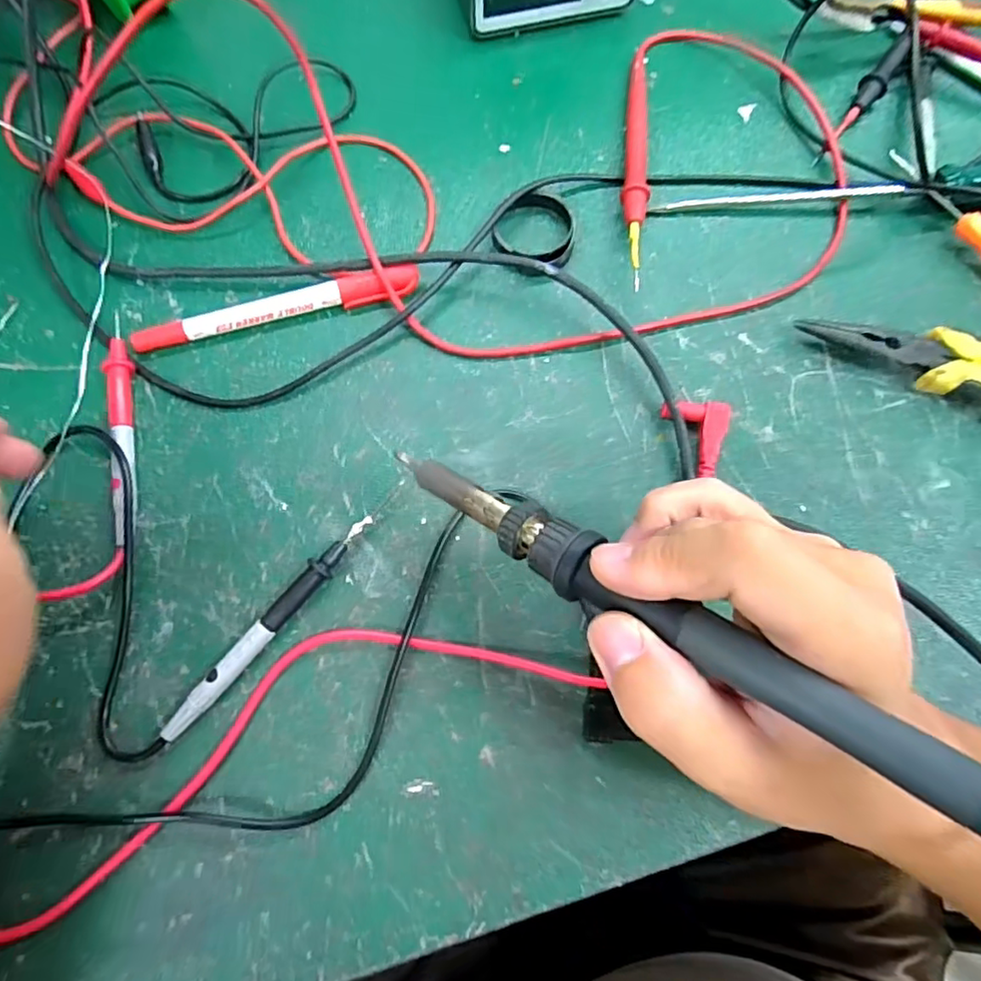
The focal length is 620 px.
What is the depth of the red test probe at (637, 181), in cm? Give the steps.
Edges: (637, 50), (636, 290)
Physical span across the line of sight ~ 12.7 cm
Span in the image = sqrt((637 - 636)**2 + (290 - 50)**2) = 240 px
Distance = focal length * physical span / span in the image = 620 * 12.7 / 240 = 32.8 cm
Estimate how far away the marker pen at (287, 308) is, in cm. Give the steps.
Edges: (127, 339), (419, 277)
Physical span across the line of sight ~ 14.5 cm
Span in the image = sqrt((419 - 127)**2 + (339 - 277)**2) = 299 px
Distance = focal length * physical span / span in the image = 620 * 14.5 / 299 = 30.1 cm
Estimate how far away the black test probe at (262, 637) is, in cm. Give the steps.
Edges: (370, 514), (163, 741)
Physical span across the line of sight ~ 12.8 cm
Span in the image = sqrt((370 - 163)**2 + (741 - 514)**2) = 307 px
Distance = focal length * physical span / span in the image = 620 * 12.8 / 307 = 25.9 cm
